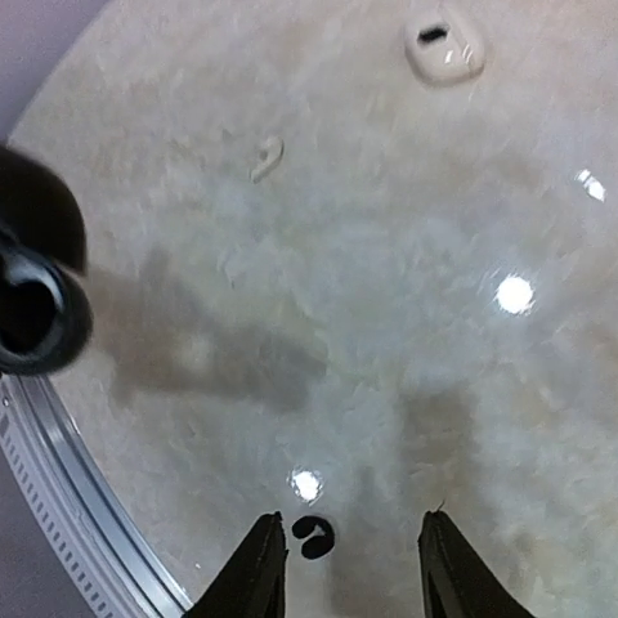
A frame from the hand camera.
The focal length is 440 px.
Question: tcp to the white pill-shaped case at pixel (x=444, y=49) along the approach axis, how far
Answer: 20.8 centimeters.

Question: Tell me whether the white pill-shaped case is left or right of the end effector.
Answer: Right.

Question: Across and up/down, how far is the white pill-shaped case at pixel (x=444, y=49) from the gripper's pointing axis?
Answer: 5.9 centimeters to the right, 13.2 centimeters up.

